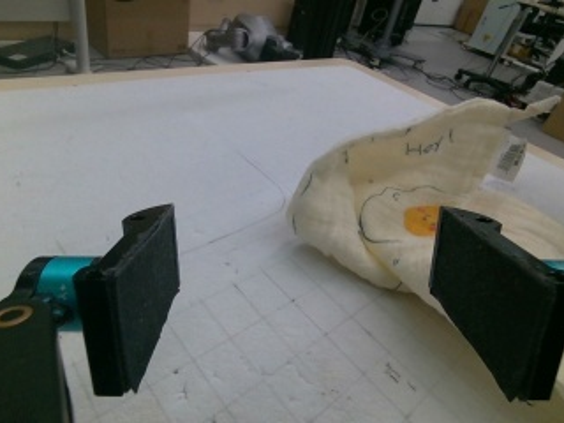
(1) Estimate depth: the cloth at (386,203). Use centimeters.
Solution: 23.2 cm
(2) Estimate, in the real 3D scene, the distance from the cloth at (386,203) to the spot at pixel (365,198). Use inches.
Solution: 0.5 in
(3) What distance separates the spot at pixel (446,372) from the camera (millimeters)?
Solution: 183 mm
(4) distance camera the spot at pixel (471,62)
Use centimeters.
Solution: 380.8 cm
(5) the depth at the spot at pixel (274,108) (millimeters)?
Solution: 389 mm
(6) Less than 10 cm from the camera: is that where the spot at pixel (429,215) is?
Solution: no
